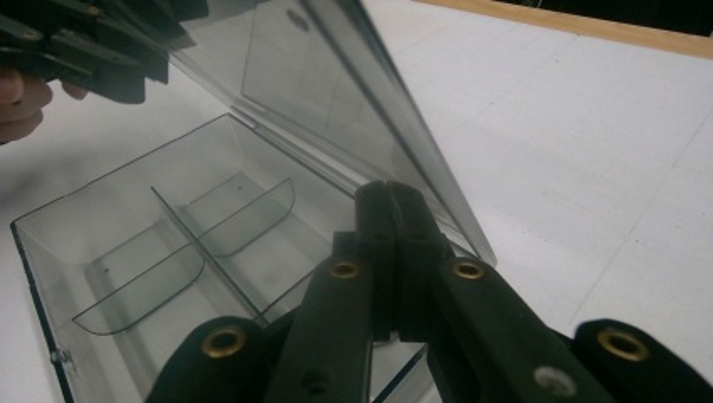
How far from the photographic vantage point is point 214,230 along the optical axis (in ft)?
0.70

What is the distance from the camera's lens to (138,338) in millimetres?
171

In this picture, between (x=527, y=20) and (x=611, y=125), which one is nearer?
(x=611, y=125)

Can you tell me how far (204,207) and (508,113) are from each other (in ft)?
0.73

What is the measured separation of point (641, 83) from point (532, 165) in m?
0.14

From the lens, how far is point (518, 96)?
284 mm

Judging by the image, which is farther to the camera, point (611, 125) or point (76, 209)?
point (611, 125)

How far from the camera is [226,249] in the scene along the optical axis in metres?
0.20

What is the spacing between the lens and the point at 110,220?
0.22 m

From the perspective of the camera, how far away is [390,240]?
0.270ft

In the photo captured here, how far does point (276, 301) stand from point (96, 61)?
0.15 metres

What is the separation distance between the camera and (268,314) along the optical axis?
173 mm

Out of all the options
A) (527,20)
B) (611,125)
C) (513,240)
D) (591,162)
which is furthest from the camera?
(527,20)

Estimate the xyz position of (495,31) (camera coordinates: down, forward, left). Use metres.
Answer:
(-0.175, 0.373, -0.143)

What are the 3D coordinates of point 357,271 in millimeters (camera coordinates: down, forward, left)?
(14, 74, 0)

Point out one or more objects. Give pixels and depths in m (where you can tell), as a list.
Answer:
- white table [589, 143]: 0.237 m
- clear plastic box [126, 252]

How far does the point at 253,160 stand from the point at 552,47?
29.0cm

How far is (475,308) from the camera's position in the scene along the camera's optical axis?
62mm
